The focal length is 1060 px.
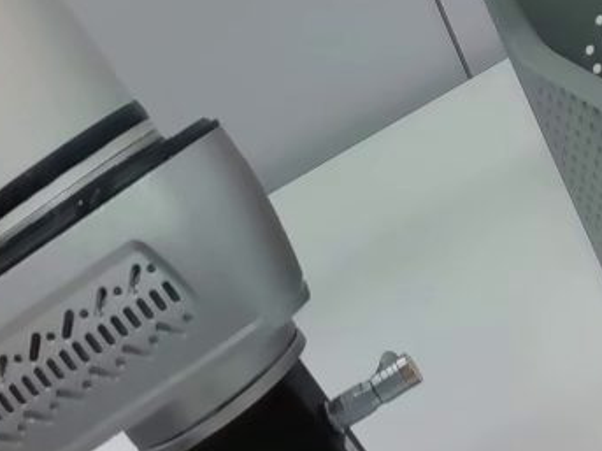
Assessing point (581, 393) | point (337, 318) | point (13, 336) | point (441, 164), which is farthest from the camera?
point (441, 164)

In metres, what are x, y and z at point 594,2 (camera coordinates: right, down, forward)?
(0.135, -0.103, 0.489)

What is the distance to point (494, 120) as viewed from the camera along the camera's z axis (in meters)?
0.724

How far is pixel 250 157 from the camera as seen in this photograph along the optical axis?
0.813m

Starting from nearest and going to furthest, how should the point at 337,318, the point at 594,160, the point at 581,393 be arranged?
the point at 594,160 → the point at 581,393 → the point at 337,318

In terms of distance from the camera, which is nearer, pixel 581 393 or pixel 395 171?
pixel 581 393

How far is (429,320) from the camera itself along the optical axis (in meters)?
0.566

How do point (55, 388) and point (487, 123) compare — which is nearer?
point (55, 388)

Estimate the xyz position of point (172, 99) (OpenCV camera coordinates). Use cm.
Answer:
(-9.5, -9.3, 78.2)

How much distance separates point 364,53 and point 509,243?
0.837 ft

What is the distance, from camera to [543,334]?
51.5 centimetres

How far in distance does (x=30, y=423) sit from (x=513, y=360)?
1.008ft

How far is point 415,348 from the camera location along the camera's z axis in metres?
0.551

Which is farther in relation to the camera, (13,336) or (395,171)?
(395,171)

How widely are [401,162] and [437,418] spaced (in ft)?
0.892

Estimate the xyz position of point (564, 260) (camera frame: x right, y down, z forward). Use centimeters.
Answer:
(13.7, 1.8, 55.5)

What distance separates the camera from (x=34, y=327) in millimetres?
243

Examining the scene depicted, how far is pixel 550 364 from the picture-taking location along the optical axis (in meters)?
0.495

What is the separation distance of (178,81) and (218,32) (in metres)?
0.047

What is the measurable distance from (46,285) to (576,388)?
0.983 ft

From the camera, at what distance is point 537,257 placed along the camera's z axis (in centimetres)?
56.9

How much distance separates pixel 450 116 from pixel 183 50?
0.652 ft

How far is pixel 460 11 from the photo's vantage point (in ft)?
2.604
